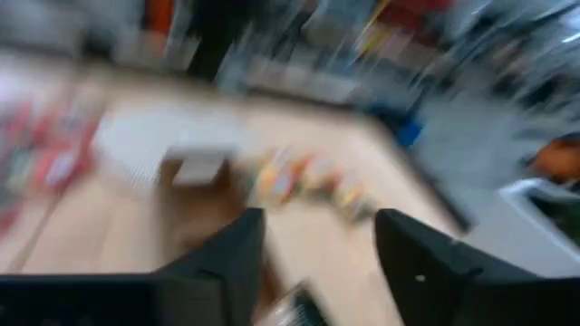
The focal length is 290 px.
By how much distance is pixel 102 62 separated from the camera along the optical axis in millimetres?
497

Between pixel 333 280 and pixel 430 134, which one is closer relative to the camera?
pixel 333 280

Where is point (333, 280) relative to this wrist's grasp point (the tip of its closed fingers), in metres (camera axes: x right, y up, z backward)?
(0.031, -0.098, -0.186)

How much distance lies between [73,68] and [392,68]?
229.0 centimetres

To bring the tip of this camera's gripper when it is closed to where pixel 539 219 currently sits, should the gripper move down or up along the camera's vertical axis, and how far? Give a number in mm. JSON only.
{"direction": "down", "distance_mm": 24}

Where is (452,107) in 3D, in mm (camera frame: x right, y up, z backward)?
(1672, 596, -3047)

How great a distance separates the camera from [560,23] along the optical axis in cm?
256.1

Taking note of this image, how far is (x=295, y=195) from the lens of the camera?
38.6 cm

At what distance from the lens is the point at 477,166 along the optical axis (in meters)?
2.61

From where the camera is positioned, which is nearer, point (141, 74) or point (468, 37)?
point (141, 74)

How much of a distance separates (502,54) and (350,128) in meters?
2.95

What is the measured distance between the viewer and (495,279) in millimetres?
56

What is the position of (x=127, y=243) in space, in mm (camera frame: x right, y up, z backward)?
(-146, -70, -259)

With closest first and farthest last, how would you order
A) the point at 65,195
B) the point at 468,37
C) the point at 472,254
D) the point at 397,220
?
the point at 472,254 → the point at 397,220 → the point at 65,195 → the point at 468,37

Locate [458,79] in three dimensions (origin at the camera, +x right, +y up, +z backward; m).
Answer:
(1.594, 0.818, -2.805)

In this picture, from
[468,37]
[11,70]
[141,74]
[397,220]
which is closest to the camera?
[397,220]

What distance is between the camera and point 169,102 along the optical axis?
1.560 ft

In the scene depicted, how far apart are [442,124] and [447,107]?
18.7 cm

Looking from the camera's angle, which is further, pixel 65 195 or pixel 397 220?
pixel 65 195

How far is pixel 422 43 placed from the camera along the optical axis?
234.0cm

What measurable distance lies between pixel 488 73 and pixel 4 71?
3409 mm

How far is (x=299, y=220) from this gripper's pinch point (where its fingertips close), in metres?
0.24

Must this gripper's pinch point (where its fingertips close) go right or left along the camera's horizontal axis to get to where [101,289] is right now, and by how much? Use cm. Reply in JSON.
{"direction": "left", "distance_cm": 3.4}

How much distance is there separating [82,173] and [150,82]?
259 mm

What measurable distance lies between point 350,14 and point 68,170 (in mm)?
1987

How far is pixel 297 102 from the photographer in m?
0.64

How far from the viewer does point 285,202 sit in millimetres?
368
